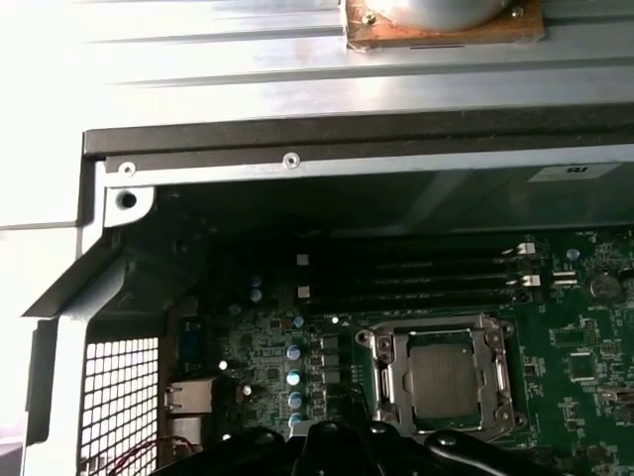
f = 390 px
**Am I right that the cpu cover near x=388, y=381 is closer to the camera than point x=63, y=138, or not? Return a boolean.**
False

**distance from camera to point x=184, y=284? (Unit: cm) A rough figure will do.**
20 cm.

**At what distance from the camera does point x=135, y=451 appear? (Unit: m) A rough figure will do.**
0.18 m.

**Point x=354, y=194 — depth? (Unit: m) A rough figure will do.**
0.19 m.

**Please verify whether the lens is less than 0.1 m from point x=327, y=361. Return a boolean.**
False

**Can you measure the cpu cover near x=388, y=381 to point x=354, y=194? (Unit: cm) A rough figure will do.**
12 cm.

